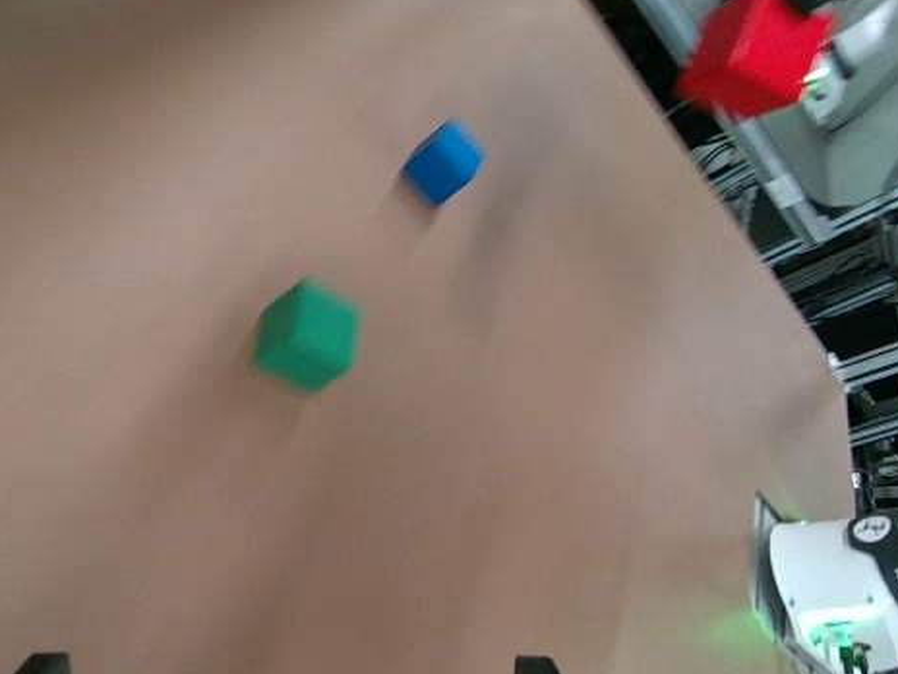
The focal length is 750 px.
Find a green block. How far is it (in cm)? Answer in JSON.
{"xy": [308, 330], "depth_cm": 49.6}
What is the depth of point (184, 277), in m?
0.501
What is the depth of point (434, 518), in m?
0.572
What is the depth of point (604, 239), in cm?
97.8
